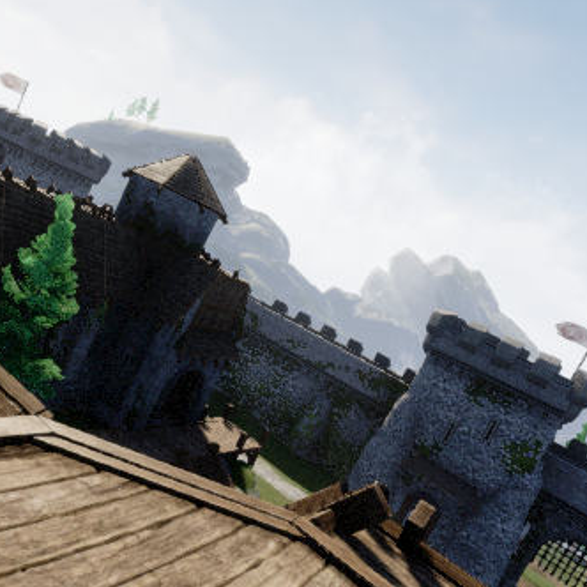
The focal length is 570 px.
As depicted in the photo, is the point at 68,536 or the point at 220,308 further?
the point at 220,308

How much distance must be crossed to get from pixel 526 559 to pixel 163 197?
126ft

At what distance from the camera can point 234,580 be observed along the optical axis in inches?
143

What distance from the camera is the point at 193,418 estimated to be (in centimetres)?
3225

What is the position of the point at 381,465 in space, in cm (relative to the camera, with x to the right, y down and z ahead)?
(641, 1365, 4711)

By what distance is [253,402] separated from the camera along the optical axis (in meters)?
56.4

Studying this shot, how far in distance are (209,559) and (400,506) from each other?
4722 cm

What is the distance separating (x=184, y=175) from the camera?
3005 centimetres

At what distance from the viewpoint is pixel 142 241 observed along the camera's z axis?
1123 inches

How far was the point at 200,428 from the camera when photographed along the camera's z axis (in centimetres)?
3286

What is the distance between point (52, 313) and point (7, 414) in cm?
1687

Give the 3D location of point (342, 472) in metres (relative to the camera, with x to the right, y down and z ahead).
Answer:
(3.77, 15.88, 52.00)

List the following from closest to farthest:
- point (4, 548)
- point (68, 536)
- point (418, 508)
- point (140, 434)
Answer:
point (4, 548) < point (68, 536) < point (418, 508) < point (140, 434)

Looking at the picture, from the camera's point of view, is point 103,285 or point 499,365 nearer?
point 103,285

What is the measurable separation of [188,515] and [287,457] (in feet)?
156

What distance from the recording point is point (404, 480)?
155ft

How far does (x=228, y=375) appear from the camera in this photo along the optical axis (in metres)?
57.8

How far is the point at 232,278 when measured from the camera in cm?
2922

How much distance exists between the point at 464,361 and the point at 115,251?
30.0 m

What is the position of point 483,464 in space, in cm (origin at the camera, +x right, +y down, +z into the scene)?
(1343, 1259, 4537)

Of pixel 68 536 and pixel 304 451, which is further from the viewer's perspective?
pixel 304 451

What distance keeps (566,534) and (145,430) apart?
33.7m

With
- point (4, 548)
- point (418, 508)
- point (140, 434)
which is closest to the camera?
point (4, 548)
